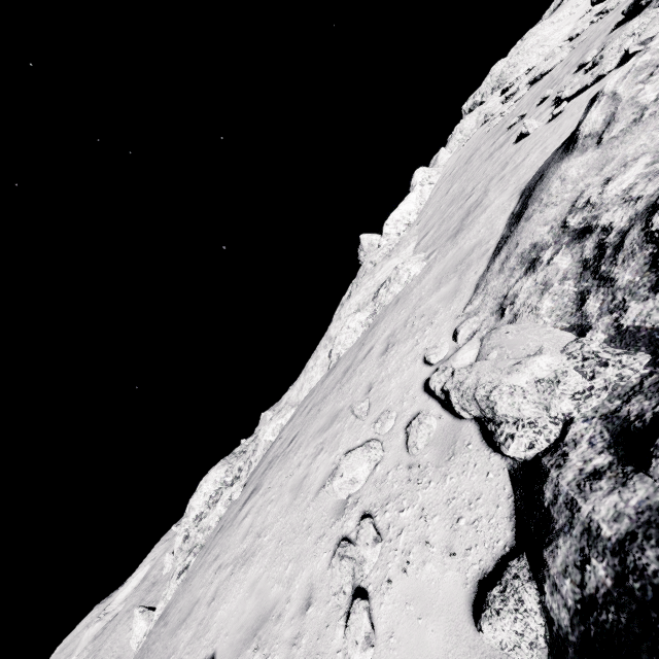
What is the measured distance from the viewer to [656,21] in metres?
9.95

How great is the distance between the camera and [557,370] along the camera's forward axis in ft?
11.9

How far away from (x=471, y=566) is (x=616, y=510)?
167 centimetres

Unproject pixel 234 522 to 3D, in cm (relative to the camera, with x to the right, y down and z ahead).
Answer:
(-287, 582, 994)

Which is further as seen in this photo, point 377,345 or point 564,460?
point 377,345

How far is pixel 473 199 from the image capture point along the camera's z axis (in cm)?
1259

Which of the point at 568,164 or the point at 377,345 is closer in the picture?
the point at 568,164

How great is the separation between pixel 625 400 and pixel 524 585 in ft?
5.96

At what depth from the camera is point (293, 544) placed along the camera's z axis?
6.04 m

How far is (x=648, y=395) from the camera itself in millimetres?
2748

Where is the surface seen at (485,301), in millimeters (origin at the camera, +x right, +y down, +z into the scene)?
(3002, -545, 6340)

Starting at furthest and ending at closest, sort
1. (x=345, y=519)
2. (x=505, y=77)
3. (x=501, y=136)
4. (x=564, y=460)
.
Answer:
(x=505, y=77), (x=501, y=136), (x=345, y=519), (x=564, y=460)

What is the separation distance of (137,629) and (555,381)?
29.5m

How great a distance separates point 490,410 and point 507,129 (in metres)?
19.0

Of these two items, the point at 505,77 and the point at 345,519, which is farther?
the point at 505,77

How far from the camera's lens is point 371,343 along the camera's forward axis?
33.7 ft

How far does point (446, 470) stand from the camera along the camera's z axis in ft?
14.6

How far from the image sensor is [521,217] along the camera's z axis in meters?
6.91

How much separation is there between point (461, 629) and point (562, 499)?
5.13 feet

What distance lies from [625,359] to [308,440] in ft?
24.0

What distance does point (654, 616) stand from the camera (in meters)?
1.80

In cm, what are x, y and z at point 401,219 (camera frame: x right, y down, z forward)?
(490, -751, 2258)

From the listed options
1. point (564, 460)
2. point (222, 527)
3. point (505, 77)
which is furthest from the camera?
point (505, 77)
